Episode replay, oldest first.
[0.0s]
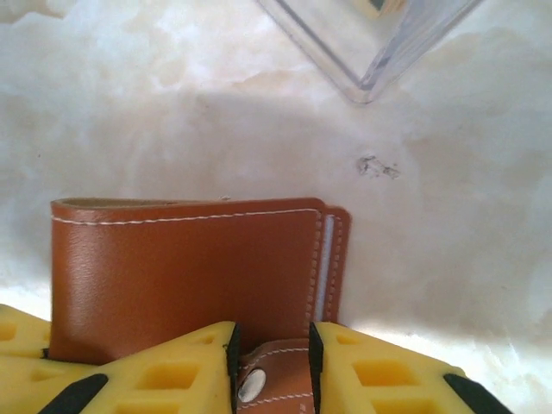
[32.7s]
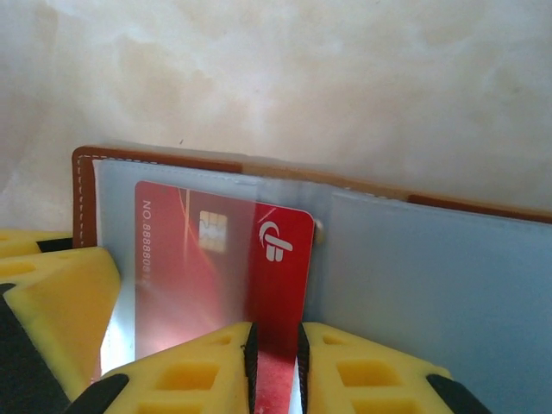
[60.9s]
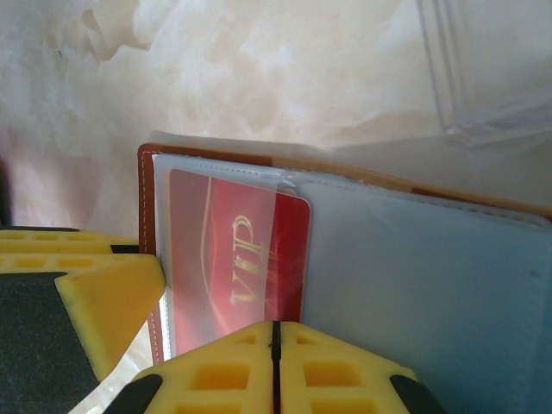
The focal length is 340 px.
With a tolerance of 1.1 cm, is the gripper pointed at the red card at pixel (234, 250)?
No.
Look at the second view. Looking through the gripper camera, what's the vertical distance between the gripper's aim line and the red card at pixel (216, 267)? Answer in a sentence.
I'd say 1.6 cm up.
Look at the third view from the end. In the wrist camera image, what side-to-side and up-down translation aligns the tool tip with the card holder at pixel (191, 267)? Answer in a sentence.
Jog 2.2 cm to the left and 2.2 cm up.
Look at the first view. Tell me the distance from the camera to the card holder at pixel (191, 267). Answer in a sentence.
It's about 8.6 cm away.
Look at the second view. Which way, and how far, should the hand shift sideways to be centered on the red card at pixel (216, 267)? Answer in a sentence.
It comes to 1.8 cm to the left.
